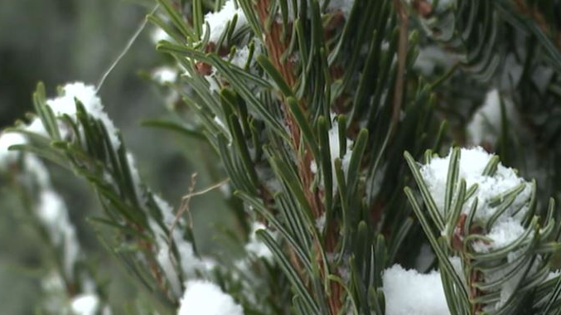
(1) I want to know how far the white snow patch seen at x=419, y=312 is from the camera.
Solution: The white snow patch seen at x=419, y=312 appears at a camera distance of 28.7 centimetres.
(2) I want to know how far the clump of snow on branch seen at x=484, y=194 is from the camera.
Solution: The clump of snow on branch seen at x=484, y=194 appears at a camera distance of 26.0 centimetres.
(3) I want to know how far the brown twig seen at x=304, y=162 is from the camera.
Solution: The brown twig seen at x=304, y=162 appears at a camera distance of 28.6 centimetres.
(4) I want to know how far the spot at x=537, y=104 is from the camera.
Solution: The spot at x=537, y=104 appears at a camera distance of 35.8 centimetres.
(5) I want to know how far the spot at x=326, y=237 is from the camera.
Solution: The spot at x=326, y=237 appears at a camera distance of 28.6 centimetres.
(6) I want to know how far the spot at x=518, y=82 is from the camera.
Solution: The spot at x=518, y=82 appears at a camera distance of 35.4 centimetres.
